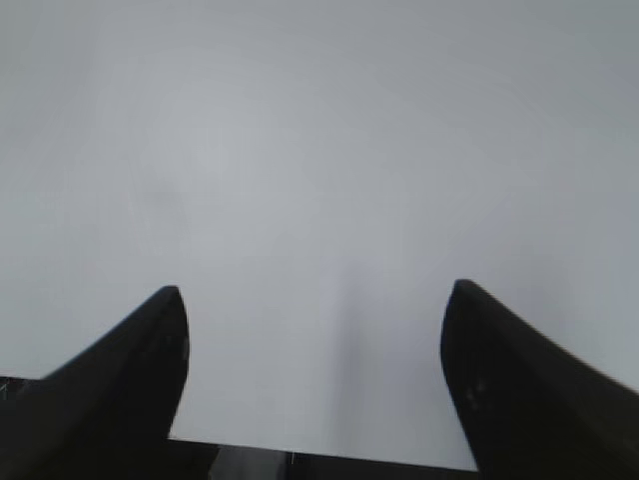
> What's the range from the camera to point <11, 363>? Roughly is fine.
27 centimetres
> Give me the depth of point <308, 300>. Roughly is fine.
26 centimetres
> How far does point <188, 435> lie from the point of view of this shot? Roughly is fine.
26 centimetres
> Find the distance between point <469, 237> and the camera. Roughly is fine.
26 centimetres
> I need the actual distance from point <382, 195> to point <308, 300>, not the on-screen one. Roughly is fine.
7 centimetres
> Kindly provide the distance between point <469, 237> and point <11, 363>. Roughly is fine.
26 centimetres
